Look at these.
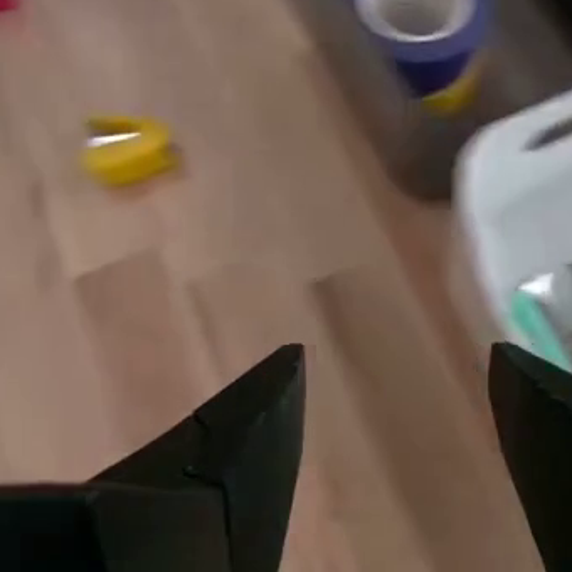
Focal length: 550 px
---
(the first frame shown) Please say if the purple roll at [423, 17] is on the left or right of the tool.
Right.
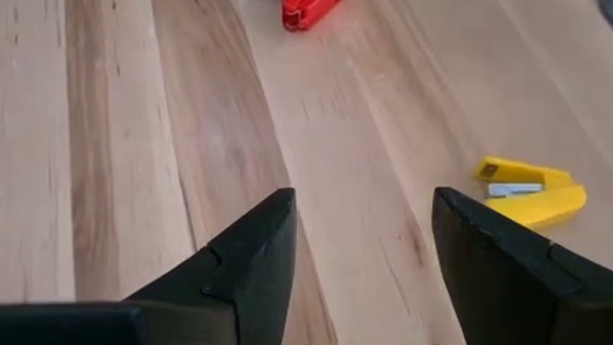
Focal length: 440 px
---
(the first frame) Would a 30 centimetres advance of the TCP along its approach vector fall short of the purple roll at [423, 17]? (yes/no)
No.
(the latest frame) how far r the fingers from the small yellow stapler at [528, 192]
8.7 centimetres.
